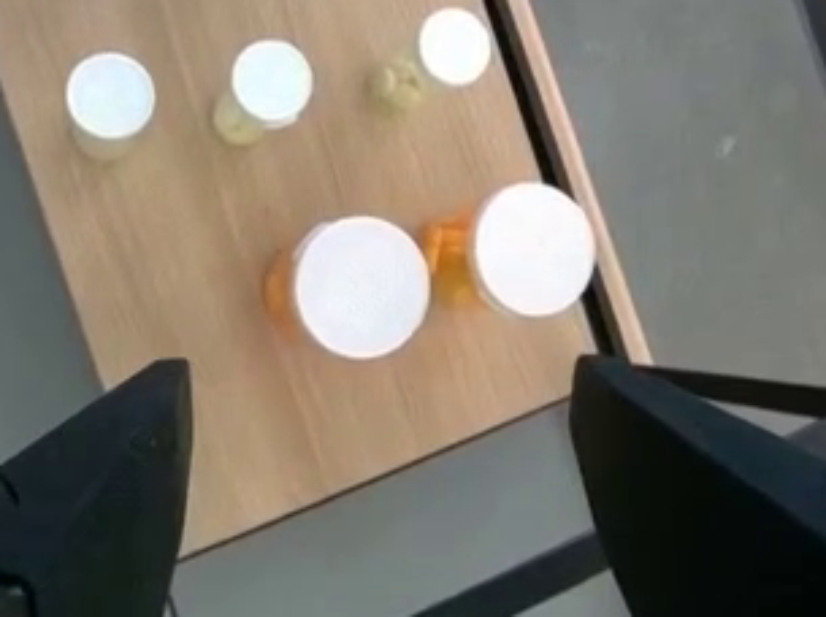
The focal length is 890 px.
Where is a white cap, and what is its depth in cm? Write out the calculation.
Pixel: (532, 247)
Edges: (532, 182), (532, 315)
Size in the image = 315 - 182 = 133 px
True size: about 4.5 cm
Distance from the camera = focal length * true size / size in the image = 890 * 4.5 / 133 = 30.1 cm
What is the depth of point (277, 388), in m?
0.339
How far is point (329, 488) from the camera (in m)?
0.341
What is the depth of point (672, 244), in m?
1.373
